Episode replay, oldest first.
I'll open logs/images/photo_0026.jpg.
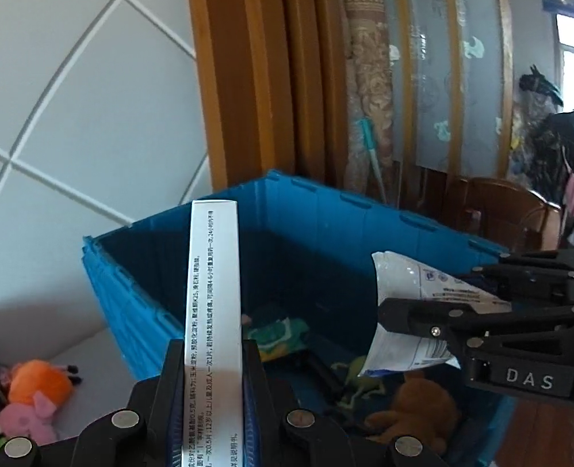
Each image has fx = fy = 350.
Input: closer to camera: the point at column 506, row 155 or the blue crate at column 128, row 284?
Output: The blue crate at column 128, row 284.
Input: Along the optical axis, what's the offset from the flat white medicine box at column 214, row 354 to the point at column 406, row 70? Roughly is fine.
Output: Approx. 121 centimeters.
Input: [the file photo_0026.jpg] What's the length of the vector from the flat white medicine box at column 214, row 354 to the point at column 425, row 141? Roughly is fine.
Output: Approx. 156 centimeters.
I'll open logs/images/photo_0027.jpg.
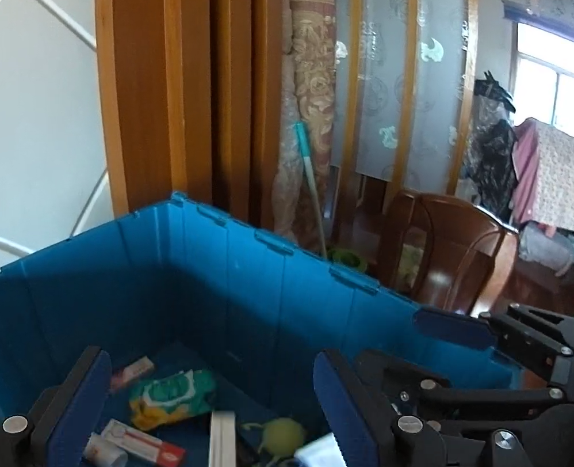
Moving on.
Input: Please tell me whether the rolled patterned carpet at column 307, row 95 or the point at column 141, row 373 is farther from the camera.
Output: The rolled patterned carpet at column 307, row 95.
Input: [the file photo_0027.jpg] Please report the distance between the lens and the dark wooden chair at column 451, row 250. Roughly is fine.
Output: Approx. 101 centimeters.
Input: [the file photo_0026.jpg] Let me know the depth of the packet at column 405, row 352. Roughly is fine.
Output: Approx. 18 centimeters.
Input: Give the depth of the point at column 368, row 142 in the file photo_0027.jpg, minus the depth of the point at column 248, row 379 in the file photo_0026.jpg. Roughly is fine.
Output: 129 centimeters.
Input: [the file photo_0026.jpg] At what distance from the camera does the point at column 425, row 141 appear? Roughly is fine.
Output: Approx. 145 centimeters.
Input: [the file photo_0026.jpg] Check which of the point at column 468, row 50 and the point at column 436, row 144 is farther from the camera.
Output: The point at column 436, row 144.
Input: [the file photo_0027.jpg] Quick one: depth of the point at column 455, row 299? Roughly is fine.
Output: Approx. 104 centimeters.
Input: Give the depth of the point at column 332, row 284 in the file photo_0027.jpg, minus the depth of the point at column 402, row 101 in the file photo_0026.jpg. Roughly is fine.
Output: -95 centimeters.
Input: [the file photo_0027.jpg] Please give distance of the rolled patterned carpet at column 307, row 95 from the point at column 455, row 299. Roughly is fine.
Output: Approx. 79 centimeters.
